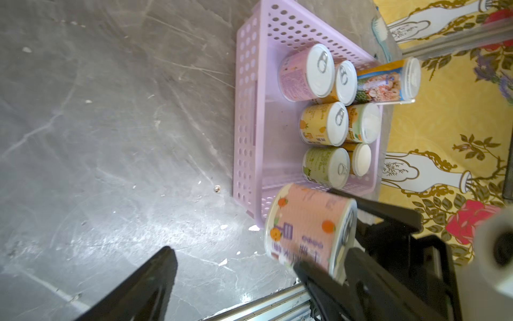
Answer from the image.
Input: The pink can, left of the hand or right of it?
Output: right
